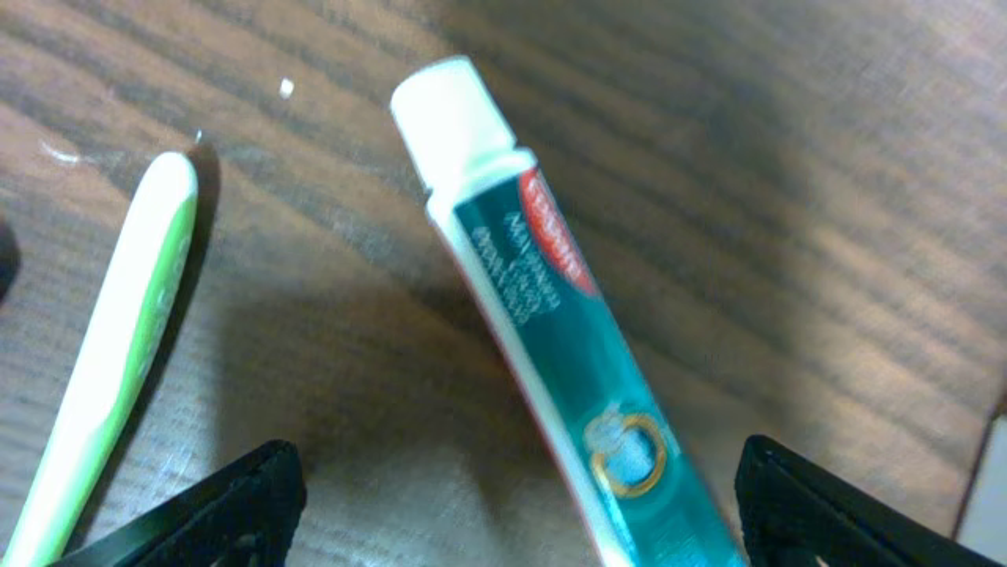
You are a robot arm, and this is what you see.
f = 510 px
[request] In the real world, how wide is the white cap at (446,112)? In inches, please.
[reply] 0.7in or so.
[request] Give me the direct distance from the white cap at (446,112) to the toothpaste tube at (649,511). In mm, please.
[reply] Roughly 81mm.
